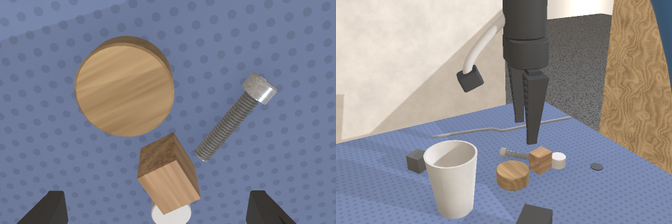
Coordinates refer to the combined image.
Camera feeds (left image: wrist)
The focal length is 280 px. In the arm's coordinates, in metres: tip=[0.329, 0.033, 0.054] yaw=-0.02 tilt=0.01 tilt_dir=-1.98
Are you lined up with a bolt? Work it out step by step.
Bolt: pixel (236, 115)
Spot straight below the gripper: (158, 118)
Error right in the picture ≈ 0.049 m
Error up in the picture ≈ 0.009 m
Picture right, in the arm's axes = (cos(yaw), sin(yaw)) = (cos(-0.02), sin(-0.02)) = (1.000, -0.020)
Picture up, in the arm's axes = (-sin(yaw), cos(yaw)) = (0.020, 1.000)
Move = error right * picture right + error up * picture up = 0.049 * (1.000, -0.020) + 0.009 * (0.020, 1.000) = (0.049, 0.008) m
Target = tip + move = (0.329, 0.033) + (0.049, 0.008) = (0.378, 0.041) m
Length of the move = sqrt(0.049^2 + 0.008^2) = 0.050 m
Lined up (within 0.02 m)? 0.050 >= 0.02, so no
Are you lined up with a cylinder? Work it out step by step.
Cylinder: pixel (125, 87)
Spot straight below the gripper: (158, 118)
Error right in the picture ≈ -0.019 m
Error up in the picture ≈ 0.031 m
Picture right, in the arm's axes = (cos(yaw), sin(yaw)) = (cos(-0.02), sin(-0.02)) = (1.000, -0.020)
Picture up, in the arm's axes = (-sin(yaw), cos(yaw)) = (0.020, 1.000)
Move = error right * picture right + error up * picture up = -0.019 * (1.000, -0.020) + 0.031 * (0.020, 1.000) = (-0.018, 0.031) m
Target = tip + move = (0.329, 0.033) + (-0.018, 0.031) = (0.311, 0.064) m
Length of the move = sqrt((-0.018)^2 + 0.031^2) = 0.036 m
Lined up (within 0.02 m)? 0.036 >= 0.02, so no
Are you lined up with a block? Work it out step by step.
Block: pixel (168, 174)
Spot straight below the gripper: (158, 118)
Error right in the picture ≈ 0.005 m
Error up in the picture ≈ -0.020 m
Picture right, in the arm's axes = (cos(yaw), sin(yaw)) = (cos(-0.02), sin(-0.02)) = (1.000, -0.020)
Picture up, in the arm's axes = (-sin(yaw), cos(yaw)) = (0.020, 1.000)
Move = error right * picture right + error up * picture up = 0.005 * (1.000, -0.020) + (-0.020) * (0.020, 1.000) = (0.005, -0.020) m
Target = tip + move = (0.329, 0.033) + (0.005, -0.020) = (0.334, 0.013) m
Length of the move = sqrt(0.005^2 + (-0.020)^2) = 0.021 m
Lined up (within 0.02 m)? 0.021 >= 0.02, so no
